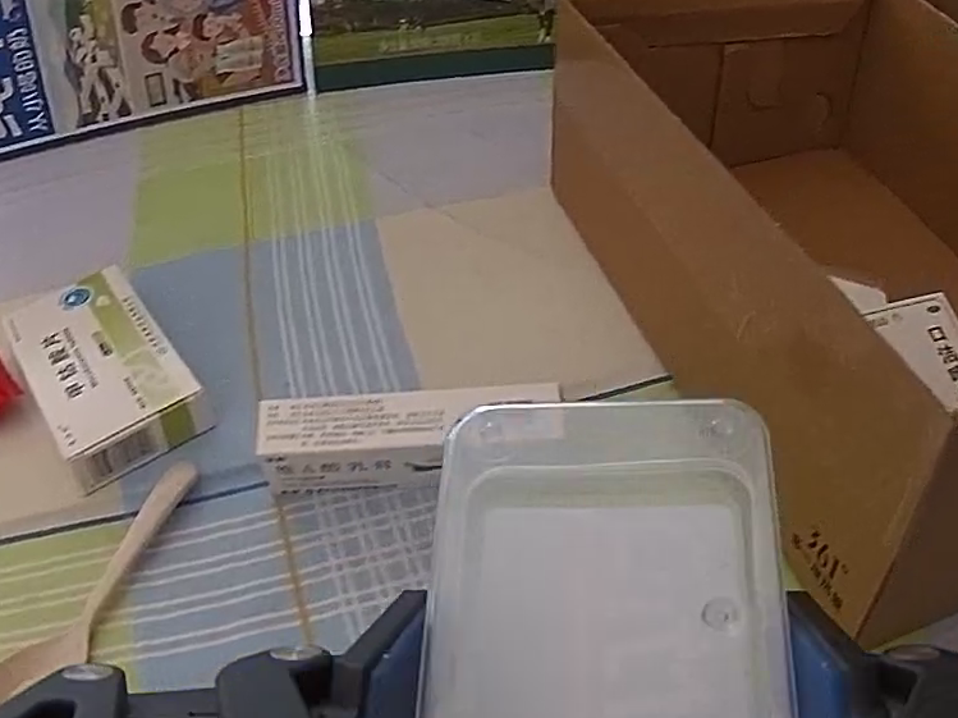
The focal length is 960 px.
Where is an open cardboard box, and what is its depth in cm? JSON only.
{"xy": [753, 282], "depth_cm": 34.6}
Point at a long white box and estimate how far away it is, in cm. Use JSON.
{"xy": [371, 437], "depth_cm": 36.8}
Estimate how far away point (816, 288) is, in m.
0.306
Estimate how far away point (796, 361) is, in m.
0.331
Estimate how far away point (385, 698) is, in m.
0.107
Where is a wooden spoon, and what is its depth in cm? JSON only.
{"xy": [96, 588], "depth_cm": 34.3}
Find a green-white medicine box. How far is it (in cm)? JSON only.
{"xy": [108, 378], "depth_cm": 39.1}
